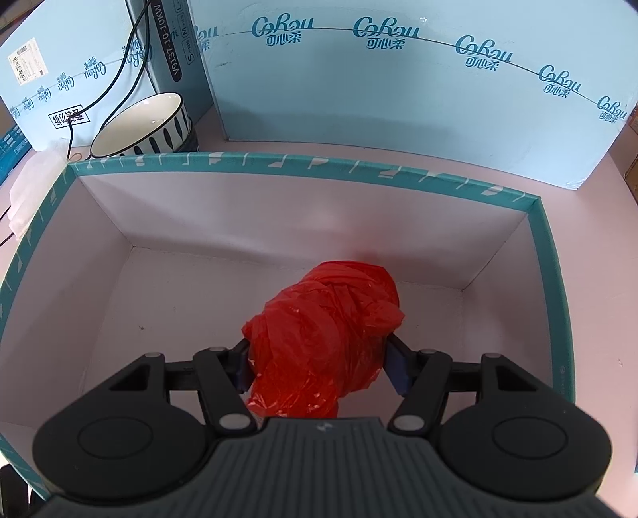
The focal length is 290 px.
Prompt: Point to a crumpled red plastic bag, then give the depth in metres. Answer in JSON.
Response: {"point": [325, 331], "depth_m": 0.11}

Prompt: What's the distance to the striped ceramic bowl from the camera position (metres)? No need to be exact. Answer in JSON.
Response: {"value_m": 0.26}

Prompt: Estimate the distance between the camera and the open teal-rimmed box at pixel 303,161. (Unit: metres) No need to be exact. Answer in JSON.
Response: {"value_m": 0.13}

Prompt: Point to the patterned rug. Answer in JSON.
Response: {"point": null}

